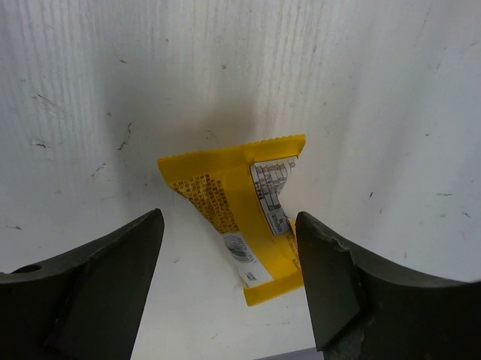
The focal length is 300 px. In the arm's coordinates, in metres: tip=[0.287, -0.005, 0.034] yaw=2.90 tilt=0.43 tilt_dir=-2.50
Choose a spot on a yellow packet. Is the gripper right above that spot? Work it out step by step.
Yellow packet: pixel (233, 184)
Going straight down, the gripper lands at: (228, 217)
Offset right in the image ≈ 0.001 m
Offset up in the image ≈ 0.024 m
Image right, in the arm's axes = (cos(yaw), sin(yaw)) = (cos(2.90), sin(2.90)) = (-0.971, 0.239)
Image up, in the arm's axes = (-sin(yaw), cos(yaw)) = (-0.239, -0.971)
Move = offset right × image right + offset up × image up = 0.001 × (-0.971, 0.239) + 0.024 × (-0.239, -0.971) = (-0.007, -0.023) m
Goal = tip + move = (0.287, -0.005) + (-0.007, -0.023) = (0.280, -0.028) m
Distance to move = √((-0.007)² + (-0.023)²) = 0.024 m
Lined up (within 0.02 m)? 0.024 ≥ 0.02, so no
